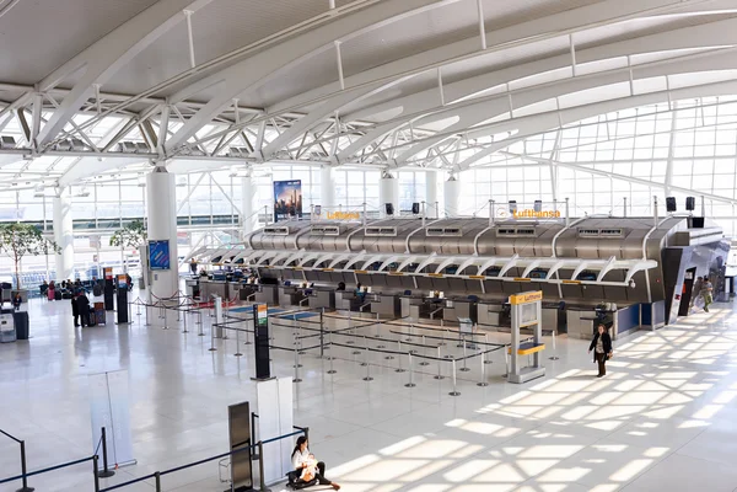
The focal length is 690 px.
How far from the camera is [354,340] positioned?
20328 millimetres

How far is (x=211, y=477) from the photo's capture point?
998 cm

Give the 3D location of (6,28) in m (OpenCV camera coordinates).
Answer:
(-9.00, -5.39, 17.23)

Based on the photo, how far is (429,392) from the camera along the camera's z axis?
46.5 ft

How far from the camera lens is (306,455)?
9383 mm

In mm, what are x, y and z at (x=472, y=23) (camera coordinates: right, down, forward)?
(3102, -6626, 20703)

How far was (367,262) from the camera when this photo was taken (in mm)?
26188

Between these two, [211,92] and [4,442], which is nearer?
[4,442]

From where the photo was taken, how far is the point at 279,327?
2333 centimetres

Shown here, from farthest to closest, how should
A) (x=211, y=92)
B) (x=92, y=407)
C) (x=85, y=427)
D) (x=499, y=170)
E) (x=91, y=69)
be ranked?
(x=499, y=170) → (x=211, y=92) → (x=91, y=69) → (x=85, y=427) → (x=92, y=407)

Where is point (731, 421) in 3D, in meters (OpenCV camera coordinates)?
(6.18, 2.98, 11.80)

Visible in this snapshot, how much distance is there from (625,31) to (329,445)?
1759 centimetres

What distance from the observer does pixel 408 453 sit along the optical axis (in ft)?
34.9

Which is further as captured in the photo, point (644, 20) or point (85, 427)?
point (644, 20)

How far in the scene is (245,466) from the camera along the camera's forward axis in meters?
9.38

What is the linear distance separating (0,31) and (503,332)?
1606cm

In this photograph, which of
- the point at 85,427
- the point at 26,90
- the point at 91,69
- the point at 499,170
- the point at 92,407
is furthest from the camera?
the point at 499,170

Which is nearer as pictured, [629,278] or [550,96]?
[629,278]

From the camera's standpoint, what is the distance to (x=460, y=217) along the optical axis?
28.8m

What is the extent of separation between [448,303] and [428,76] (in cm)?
951

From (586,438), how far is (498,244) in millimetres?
13791

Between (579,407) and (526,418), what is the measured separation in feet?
4.13

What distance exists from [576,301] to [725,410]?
10.0 m
